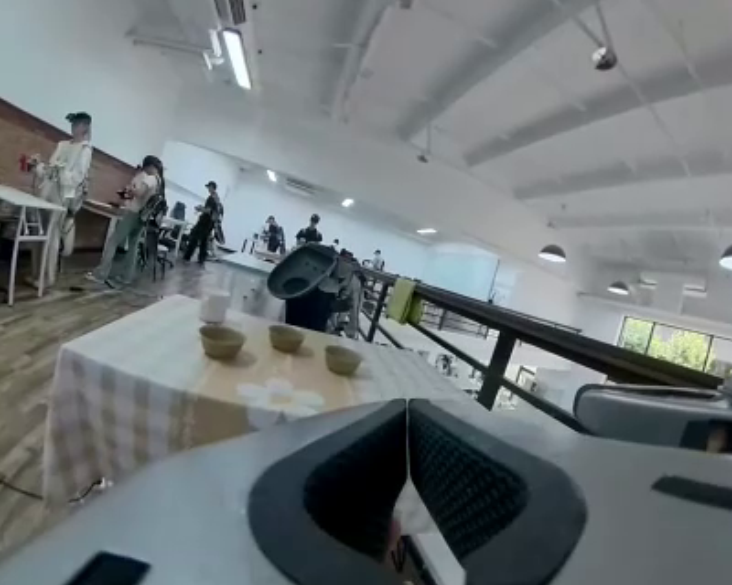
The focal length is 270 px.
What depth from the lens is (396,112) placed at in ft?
12.412

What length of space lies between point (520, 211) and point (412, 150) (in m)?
2.681

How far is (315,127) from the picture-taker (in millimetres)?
4150

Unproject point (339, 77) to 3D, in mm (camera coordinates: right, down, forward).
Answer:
(-429, -2874, 3094)

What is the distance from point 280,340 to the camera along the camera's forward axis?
74.7cm

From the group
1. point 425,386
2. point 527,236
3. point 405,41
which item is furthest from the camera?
point 527,236

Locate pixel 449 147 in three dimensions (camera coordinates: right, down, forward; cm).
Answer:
(148.3, -266.0, 445.3)

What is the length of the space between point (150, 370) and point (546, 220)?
6.777 metres

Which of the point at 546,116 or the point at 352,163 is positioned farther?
the point at 352,163

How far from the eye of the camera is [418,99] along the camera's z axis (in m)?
3.332

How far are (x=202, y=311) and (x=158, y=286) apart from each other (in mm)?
3080

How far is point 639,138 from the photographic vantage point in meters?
2.203

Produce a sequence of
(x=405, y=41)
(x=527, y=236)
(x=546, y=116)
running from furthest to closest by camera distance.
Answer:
(x=527, y=236)
(x=546, y=116)
(x=405, y=41)

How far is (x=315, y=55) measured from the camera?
2731mm

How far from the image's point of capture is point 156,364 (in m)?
0.459

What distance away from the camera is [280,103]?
3.910m

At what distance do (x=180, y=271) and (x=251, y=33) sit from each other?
3493 mm

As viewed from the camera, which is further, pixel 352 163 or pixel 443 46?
pixel 352 163

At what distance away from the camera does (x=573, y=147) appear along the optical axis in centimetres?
304.1

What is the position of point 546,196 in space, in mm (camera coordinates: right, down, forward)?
(3378, -1791, 4332)

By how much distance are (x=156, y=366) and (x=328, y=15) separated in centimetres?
332.5

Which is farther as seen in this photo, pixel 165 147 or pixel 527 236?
pixel 527 236

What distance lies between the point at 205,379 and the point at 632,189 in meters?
5.503
